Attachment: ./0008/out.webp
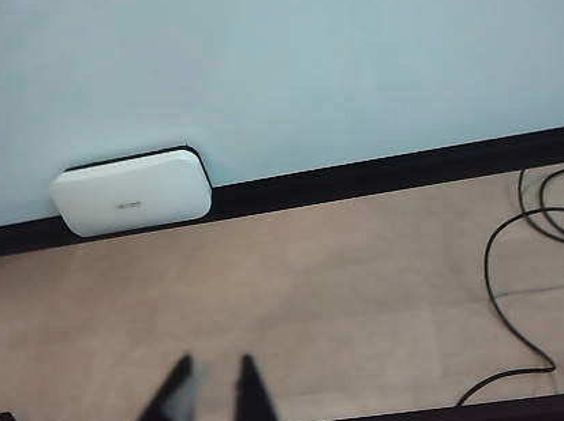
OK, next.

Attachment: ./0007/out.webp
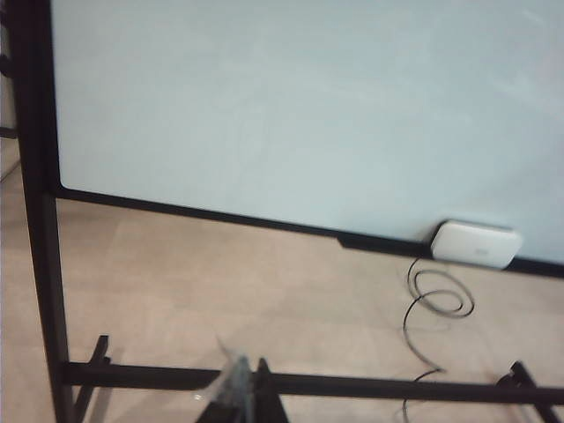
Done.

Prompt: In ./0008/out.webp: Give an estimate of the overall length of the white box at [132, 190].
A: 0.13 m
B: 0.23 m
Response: A

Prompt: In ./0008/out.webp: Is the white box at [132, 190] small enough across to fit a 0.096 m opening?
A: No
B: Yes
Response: B

